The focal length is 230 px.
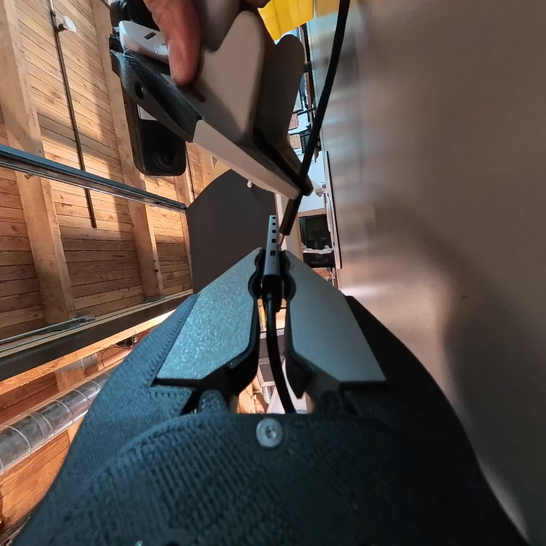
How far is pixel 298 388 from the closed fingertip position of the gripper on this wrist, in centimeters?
9.3

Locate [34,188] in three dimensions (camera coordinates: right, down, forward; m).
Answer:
(-2.188, -0.771, 2.102)

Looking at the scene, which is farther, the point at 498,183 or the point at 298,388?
the point at 298,388

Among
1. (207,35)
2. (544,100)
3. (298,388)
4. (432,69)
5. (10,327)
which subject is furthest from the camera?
(10,327)

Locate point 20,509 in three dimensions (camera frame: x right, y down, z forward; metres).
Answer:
(-2.088, 1.959, 1.898)

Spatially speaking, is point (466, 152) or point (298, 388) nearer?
point (466, 152)

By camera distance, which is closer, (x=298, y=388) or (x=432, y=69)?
(x=432, y=69)

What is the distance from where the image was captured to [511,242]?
0.119 feet

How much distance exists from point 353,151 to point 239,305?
14.3cm

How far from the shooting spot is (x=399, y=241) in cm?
8.9

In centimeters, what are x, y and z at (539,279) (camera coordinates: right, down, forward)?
(3.8, 0.1, 3.2)

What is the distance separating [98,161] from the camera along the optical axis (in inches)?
118.10

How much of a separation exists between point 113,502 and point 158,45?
20.6 cm

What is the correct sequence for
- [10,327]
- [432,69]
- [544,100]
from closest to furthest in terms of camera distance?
1. [544,100]
2. [432,69]
3. [10,327]

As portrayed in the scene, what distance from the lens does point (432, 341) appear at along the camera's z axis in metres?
0.07

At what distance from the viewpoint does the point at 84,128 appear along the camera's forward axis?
285.7 centimetres

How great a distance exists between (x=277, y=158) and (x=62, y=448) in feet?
11.25

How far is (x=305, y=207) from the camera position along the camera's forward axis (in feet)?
8.26

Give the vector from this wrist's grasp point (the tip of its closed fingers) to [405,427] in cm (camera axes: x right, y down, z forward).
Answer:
(3.2, 5.1, -9.8)

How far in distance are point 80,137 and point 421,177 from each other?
3978 millimetres

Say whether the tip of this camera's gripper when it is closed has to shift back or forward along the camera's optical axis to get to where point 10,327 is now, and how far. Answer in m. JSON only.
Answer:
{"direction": "forward", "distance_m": 1.813}

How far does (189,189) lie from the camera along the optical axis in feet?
14.79

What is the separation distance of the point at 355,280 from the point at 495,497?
210 millimetres

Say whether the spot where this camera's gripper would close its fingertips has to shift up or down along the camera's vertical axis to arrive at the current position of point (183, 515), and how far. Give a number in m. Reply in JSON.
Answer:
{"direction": "down", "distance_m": 0.056}

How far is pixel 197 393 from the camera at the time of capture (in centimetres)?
6.2

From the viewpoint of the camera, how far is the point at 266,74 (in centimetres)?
12.9

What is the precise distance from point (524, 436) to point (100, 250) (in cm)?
358.8
